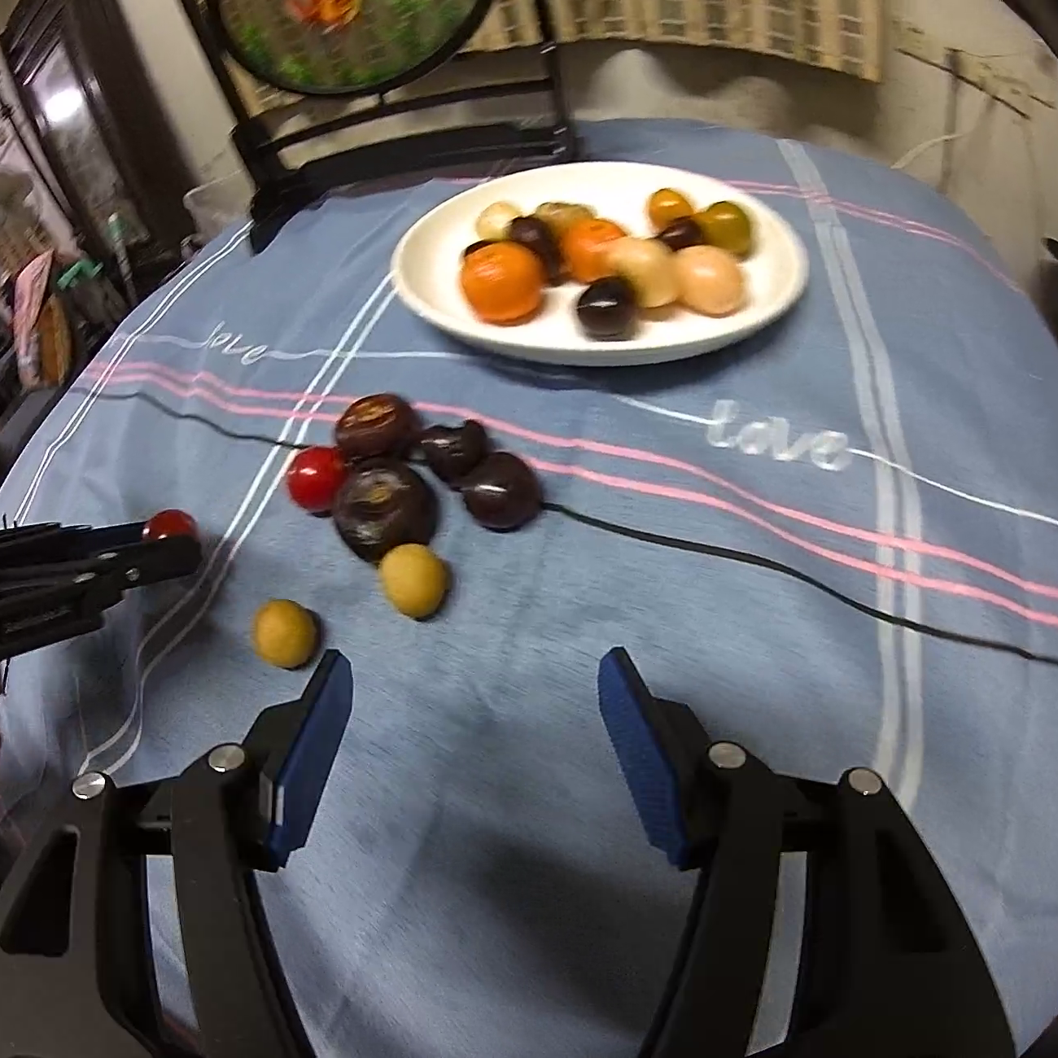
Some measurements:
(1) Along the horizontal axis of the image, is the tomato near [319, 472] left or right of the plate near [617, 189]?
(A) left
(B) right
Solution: (A)
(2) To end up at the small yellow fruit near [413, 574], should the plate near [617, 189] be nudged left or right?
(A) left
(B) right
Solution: (A)
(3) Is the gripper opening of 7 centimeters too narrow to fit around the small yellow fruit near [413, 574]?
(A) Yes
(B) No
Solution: (B)
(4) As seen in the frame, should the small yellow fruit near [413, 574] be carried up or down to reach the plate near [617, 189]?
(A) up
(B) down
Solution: (A)
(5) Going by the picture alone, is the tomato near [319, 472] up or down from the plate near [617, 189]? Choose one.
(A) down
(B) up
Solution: (A)
